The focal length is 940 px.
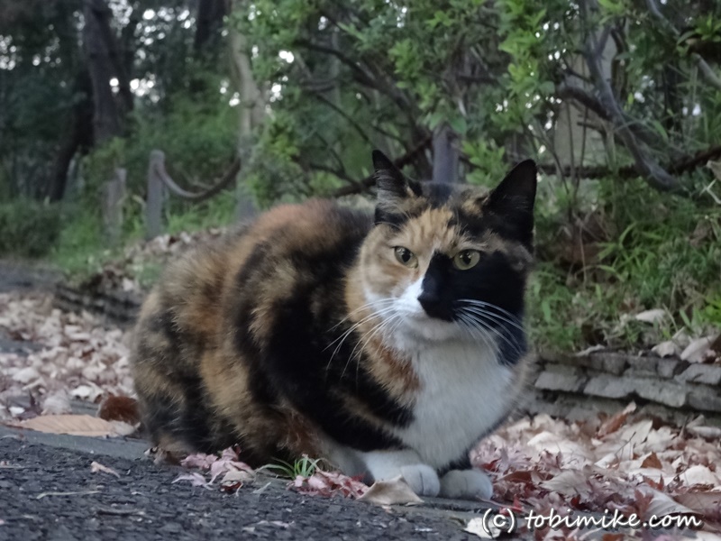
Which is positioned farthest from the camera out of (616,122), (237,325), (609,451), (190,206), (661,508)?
(190,206)

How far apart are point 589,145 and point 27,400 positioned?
3.68m

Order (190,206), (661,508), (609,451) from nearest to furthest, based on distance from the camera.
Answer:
(661,508) < (609,451) < (190,206)

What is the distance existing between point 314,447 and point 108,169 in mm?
13038

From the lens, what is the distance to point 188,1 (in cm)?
2003

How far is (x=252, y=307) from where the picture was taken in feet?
10.0

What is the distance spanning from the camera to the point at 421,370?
2.85 metres

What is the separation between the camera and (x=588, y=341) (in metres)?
5.11

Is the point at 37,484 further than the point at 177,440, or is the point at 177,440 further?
the point at 177,440

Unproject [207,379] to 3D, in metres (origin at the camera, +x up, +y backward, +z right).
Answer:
(-0.37, -3.20, -0.52)

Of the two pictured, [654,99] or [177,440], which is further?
[654,99]

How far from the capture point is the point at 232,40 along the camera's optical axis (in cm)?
1148

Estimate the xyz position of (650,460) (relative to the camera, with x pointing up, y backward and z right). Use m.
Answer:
(-0.74, -3.64, 1.12)

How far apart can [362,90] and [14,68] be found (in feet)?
50.3

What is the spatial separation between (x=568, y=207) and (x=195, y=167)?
1107 centimetres

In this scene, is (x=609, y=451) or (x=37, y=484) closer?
(x=37, y=484)

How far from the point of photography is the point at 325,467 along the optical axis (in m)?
2.97

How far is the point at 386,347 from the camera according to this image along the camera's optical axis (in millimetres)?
2869

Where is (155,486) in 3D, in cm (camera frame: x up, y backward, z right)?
(-58, -254, -55)

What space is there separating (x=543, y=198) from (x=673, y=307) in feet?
4.01

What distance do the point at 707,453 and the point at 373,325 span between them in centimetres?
177

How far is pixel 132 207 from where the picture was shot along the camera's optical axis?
13.7 meters

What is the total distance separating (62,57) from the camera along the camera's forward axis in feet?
67.1
